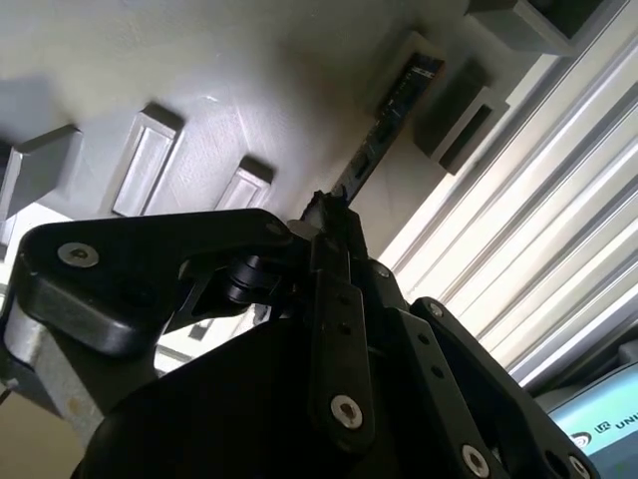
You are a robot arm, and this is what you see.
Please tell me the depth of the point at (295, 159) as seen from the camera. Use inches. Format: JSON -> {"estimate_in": 7.4}
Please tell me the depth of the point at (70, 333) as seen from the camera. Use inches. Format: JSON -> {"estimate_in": 2.6}
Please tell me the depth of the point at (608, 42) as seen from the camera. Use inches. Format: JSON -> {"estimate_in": 6.9}
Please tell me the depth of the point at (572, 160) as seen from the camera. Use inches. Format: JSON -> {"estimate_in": 7.9}
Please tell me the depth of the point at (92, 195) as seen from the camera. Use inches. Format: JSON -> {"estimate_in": 7.6}
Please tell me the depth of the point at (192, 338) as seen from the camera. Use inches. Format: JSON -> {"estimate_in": 9.9}
